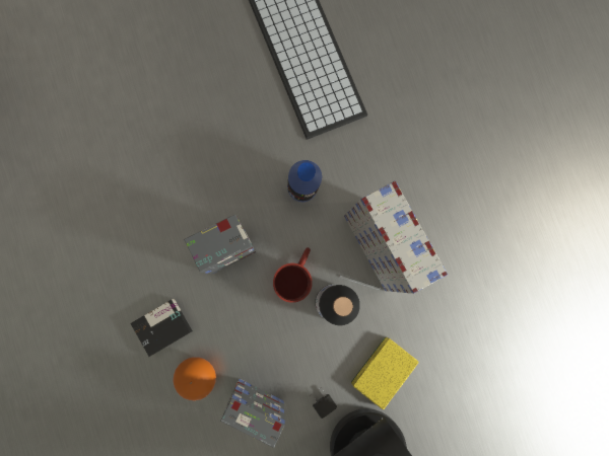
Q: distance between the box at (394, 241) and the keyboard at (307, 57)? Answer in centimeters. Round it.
It comes to 45 centimetres.
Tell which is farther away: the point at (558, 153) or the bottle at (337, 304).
It would be the point at (558, 153).
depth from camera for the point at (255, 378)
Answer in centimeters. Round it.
Roughly 101 centimetres.
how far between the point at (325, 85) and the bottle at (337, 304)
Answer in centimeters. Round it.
About 45 centimetres apart.
